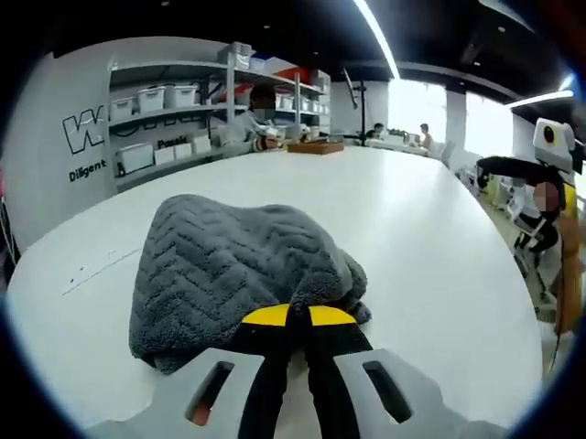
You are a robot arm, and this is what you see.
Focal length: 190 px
Question: Tell me the distance from the viewpoint to pixel 444,188.
[A] 0.5 metres
[B] 1.7 metres
[C] 3.1 metres
[D] 0.9 metres
Answer: A

Question: Which object has the greater depth, pixel 348,230 or pixel 221,82?
[A] pixel 221,82
[B] pixel 348,230
Answer: A

Question: What's the camera depth reading for pixel 204,136?
[A] 5.4 metres
[B] 3.4 metres
[C] 1.3 metres
[D] 2.1 metres
Answer: D

Question: So how far away from us is pixel 408,72 in this picture?
[A] 6.8 metres
[B] 0.9 metres
[C] 1.8 metres
[D] 3.5 metres
Answer: D

Question: Depth of pixel 437,95 from the viewer?
[A] 3.4 metres
[B] 1.9 metres
Answer: A

Question: Depth estimate for pixel 347,123, please.
[A] 4.9 metres
[B] 2.4 metres
Answer: A

